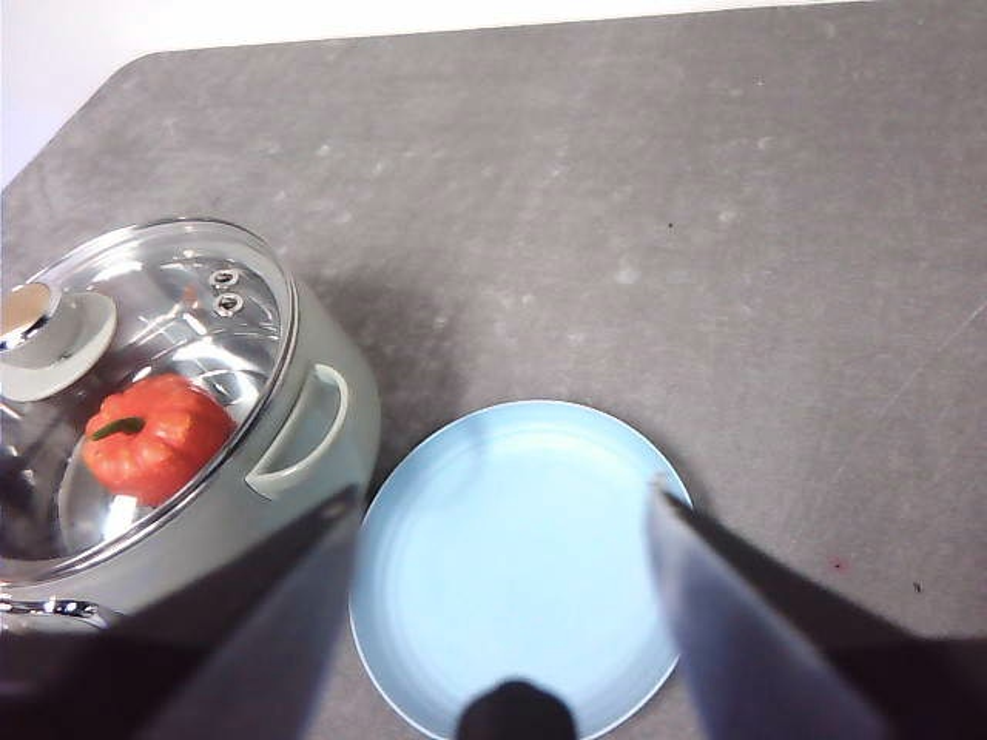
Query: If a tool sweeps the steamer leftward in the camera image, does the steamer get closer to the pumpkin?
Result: yes
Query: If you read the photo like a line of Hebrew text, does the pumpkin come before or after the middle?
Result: after
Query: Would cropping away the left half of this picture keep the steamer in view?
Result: no
